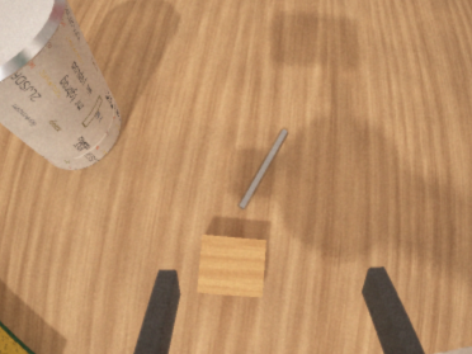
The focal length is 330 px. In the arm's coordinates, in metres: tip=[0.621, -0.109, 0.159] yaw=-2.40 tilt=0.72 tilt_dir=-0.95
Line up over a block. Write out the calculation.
Block: at (231, 265)
Going straight down, the gripper lands at: (246, 279)
Error right in the image ≈ -0.009 m
Error up in the image ≈ 0.008 m
Image right, in the arm's axes = (cos(yaw), sin(yaw)) = (cos(-2.40), sin(-2.40)) = (-0.737, -0.675)
Image up, in the arm's axes = (-sin(yaw), cos(yaw)) = (0.675, -0.737)
Move = error right × image right + error up × image up = -0.009 × (-0.737, -0.675) + 0.008 × (0.675, -0.737) = (0.012, 0.000) m
Goal = tip + move = (0.621, -0.109) + (0.012, 0.000) = (0.633, -0.109) m
Length of the move = √(0.012² + 0.000²) = 0.012 m
Already lined up (within 0.02 m)? 0.012 < 0.02, so yes
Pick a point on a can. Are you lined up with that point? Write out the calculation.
Can: at (36, 72)
Going straight down, the gripper lands at: (246, 279)
Error right in the image ≈ -0.098 m
Error up in the image ≈ 0.080 m
Image right, in the arm's axes = (cos(yaw), sin(yaw)) = (cos(-2.40), sin(-2.40)) = (-0.737, -0.675)
Image up, in the arm's axes = (-sin(yaw), cos(yaw)) = (0.675, -0.737)
Move = error right × image right + error up × image up = -0.098 × (-0.737, -0.675) + 0.080 × (0.675, -0.737) = (0.126, 0.007) m
Goal = tip + move = (0.621, -0.109) + (0.126, 0.007) = (0.747, -0.102) m
Length of the move = √(0.126² + 0.007²) = 0.126 m
Lined up (within 0.02 m)? 0.126 ≥ 0.02, so no
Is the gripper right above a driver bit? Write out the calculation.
Driver bit: at (263, 170)
Going straight down, the gripper lands at: (246, 279)
Error right in the image ≈ 0.012 m
Error up in the image ≈ 0.071 m
Image right, in the arm's axes = (cos(yaw), sin(yaw)) = (cos(-2.40), sin(-2.40)) = (-0.737, -0.675)
Image up, in the arm's axes = (-sin(yaw), cos(yaw)) = (0.675, -0.737)
Move = error right × image right + error up × image up = 0.012 × (-0.737, -0.675) + 0.071 × (0.675, -0.737) = (0.039, -0.060) m
Goal = tip + move = (0.621, -0.109) + (0.039, -0.060) = (0.660, -0.169) m
Length of the move = √(0.039² + (-0.060)²) = 0.072 m
Lined up (within 0.02 m)? 0.072 ≥ 0.02, so no
